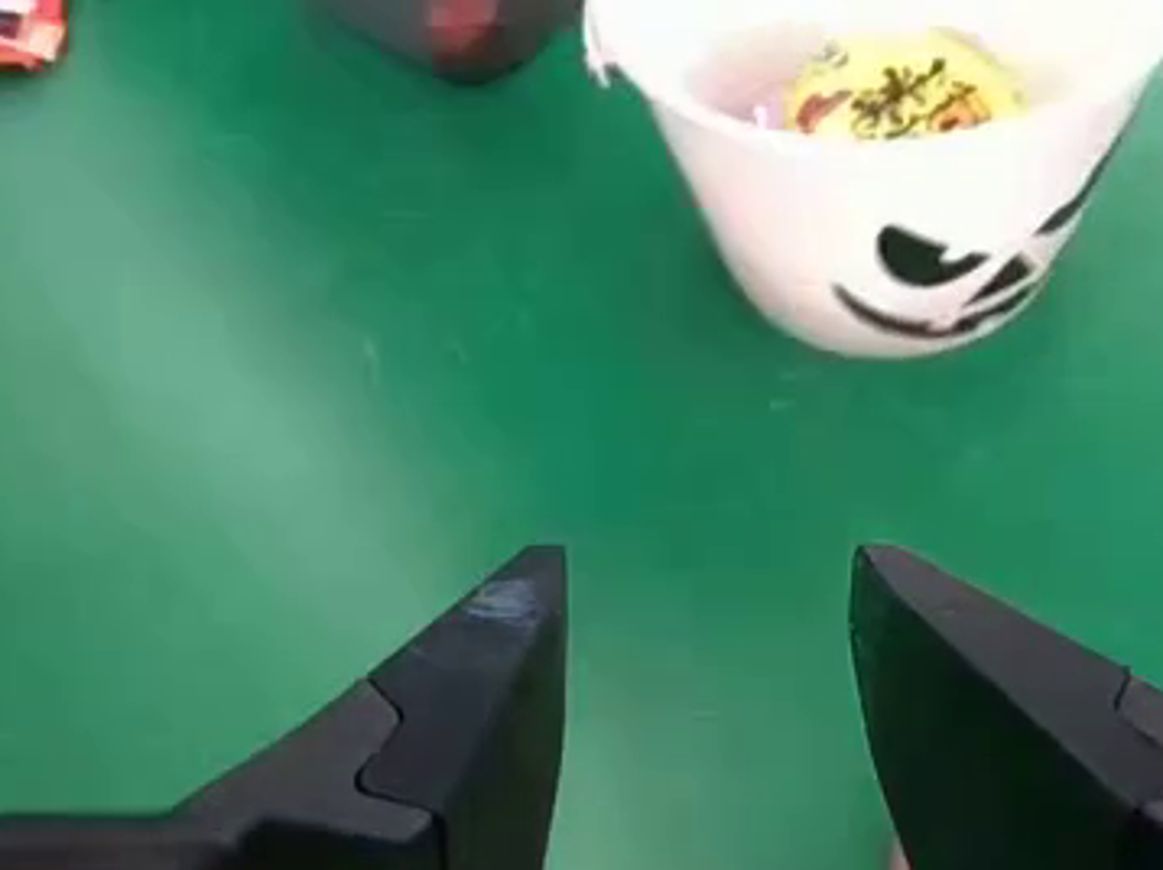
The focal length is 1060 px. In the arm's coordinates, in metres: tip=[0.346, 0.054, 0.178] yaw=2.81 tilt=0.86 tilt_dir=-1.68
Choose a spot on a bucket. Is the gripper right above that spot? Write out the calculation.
Bucket: pixel (901, 89)
Going straight down, the gripper lands at: (862, 813)
Error right in the picture: about 0.033 m
Error up in the picture: about 0.196 m
Picture right, in the arm's axes = (cos(yaw), sin(yaw)) = (cos(2.81), sin(2.81)) = (-0.946, 0.326)
Picture up, in the arm's axes = (-sin(yaw), cos(yaw)) = (-0.326, -0.946)
Move = error right * picture right + error up * picture up = 0.033 * (-0.946, 0.326) + 0.196 * (-0.326, -0.946) = (-0.095, -0.175) m
New position = tip + move = (0.346, 0.054) + (-0.095, -0.175) = (0.251, -0.121) m
Distance to move = sqrt((-0.095)^2 + (-0.175)^2) = 0.199 m
Lined up (within 0.02 m)? 0.199 >= 0.02, so no
